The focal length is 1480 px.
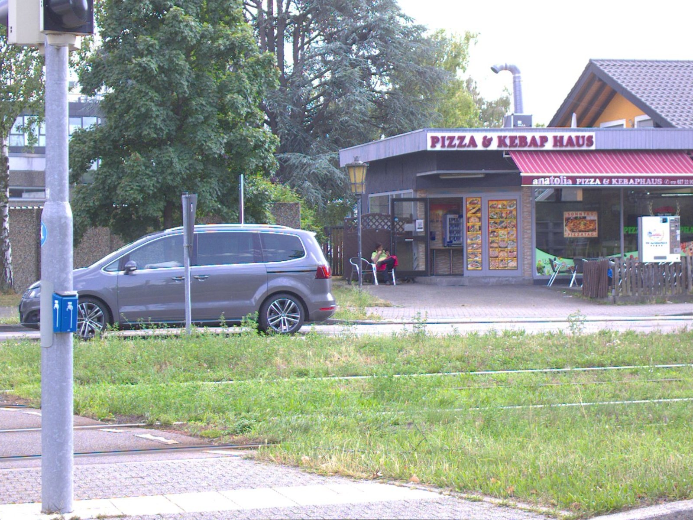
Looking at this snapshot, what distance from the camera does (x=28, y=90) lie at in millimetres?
35058

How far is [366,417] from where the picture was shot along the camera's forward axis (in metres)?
11.3

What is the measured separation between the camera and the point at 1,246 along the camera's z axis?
39.8m

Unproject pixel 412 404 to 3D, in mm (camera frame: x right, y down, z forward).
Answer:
(571, 1237, 12810)

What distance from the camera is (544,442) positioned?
9.57 meters

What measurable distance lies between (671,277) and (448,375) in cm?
1887

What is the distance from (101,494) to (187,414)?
377 cm

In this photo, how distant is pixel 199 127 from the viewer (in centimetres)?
3355

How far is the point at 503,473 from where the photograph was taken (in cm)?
837

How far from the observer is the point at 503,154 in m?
38.0

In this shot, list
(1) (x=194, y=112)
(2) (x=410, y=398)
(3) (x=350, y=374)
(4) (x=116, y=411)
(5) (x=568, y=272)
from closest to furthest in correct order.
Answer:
1. (4) (x=116, y=411)
2. (2) (x=410, y=398)
3. (3) (x=350, y=374)
4. (1) (x=194, y=112)
5. (5) (x=568, y=272)

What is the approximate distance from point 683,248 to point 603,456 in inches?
980

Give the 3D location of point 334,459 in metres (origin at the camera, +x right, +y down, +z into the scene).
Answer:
(-0.07, 1.22, 9.14)

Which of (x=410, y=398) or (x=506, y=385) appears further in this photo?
(x=506, y=385)

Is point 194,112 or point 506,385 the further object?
point 194,112

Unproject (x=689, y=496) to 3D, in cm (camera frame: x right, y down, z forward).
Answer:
(175, 120, 759)

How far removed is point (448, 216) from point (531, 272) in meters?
3.55

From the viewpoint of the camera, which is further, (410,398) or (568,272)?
(568,272)

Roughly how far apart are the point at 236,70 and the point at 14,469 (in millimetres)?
24383

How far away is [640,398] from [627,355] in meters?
3.74

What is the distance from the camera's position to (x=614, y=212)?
43.9m

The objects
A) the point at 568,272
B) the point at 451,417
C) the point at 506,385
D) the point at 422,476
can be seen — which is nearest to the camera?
the point at 422,476

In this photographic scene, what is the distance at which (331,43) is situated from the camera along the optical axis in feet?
217
